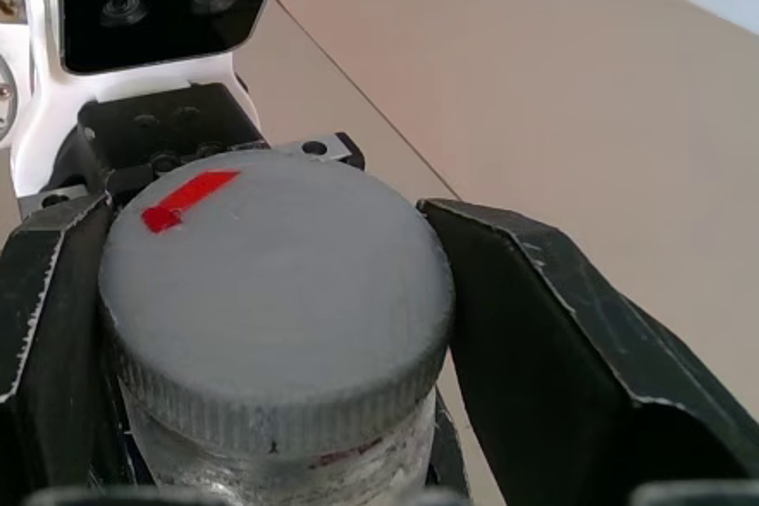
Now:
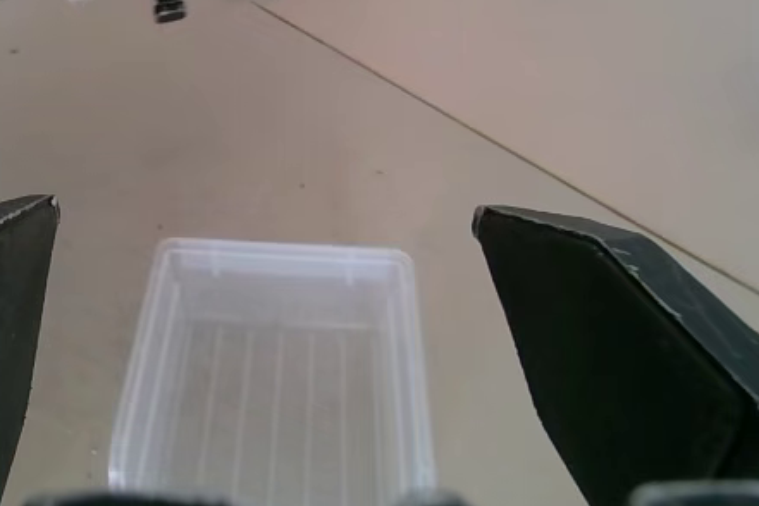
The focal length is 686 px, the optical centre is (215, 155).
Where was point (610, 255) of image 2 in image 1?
on the gripper
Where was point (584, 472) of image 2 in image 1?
on the gripper
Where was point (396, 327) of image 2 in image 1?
out of view
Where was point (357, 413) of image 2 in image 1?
out of view
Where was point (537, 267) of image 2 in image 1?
on the gripper
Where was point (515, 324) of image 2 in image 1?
on the gripper
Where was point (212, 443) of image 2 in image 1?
out of view
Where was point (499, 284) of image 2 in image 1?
on the gripper
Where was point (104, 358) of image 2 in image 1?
out of view
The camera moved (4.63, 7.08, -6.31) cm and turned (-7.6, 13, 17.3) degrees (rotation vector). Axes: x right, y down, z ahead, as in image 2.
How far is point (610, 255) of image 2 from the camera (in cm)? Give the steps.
Same point in image 1: it moves with the camera, so can't triangulate
Estimated depth ≈ 7.4 cm
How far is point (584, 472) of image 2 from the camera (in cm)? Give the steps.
Same point in image 1: it moves with the camera, so can't triangulate
Estimated depth ≈ 7.8 cm
